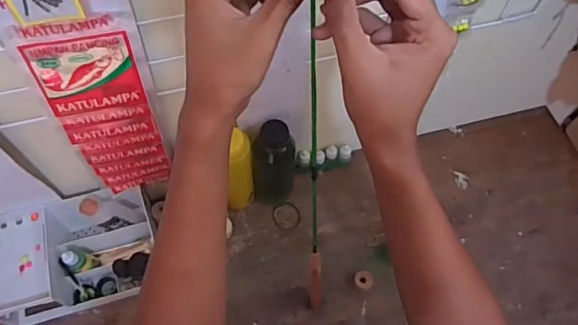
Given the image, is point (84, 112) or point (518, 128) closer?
point (84, 112)

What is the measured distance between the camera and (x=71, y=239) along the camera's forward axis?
29.86 inches

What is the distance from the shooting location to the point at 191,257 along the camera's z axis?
0.36 meters

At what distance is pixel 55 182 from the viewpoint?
0.70 metres

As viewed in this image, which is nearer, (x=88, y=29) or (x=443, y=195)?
(x=88, y=29)

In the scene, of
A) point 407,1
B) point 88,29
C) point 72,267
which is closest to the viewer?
point 407,1

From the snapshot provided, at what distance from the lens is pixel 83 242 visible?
29.17 inches

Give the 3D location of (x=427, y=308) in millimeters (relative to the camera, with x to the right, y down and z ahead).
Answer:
(109, 115, 383)

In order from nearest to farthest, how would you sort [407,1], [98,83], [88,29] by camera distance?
[407,1]
[88,29]
[98,83]

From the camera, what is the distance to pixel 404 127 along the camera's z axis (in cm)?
32.7

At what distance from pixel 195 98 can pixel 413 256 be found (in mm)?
200

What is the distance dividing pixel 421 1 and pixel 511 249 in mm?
624

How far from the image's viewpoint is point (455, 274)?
374 millimetres

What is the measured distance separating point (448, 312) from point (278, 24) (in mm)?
253

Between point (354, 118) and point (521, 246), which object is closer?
point (354, 118)

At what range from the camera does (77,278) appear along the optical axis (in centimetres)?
71.3

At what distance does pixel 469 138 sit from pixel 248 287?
48.4 centimetres

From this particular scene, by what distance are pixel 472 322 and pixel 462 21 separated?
14.29 inches

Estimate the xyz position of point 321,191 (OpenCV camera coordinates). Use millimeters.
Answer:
(54, 50, 831)

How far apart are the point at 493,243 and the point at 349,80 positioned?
0.60 metres

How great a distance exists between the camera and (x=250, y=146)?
0.70m

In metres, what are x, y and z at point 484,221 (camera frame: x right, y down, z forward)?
(0.326, 0.098, 0.817)

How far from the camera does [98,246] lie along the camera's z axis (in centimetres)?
75.7
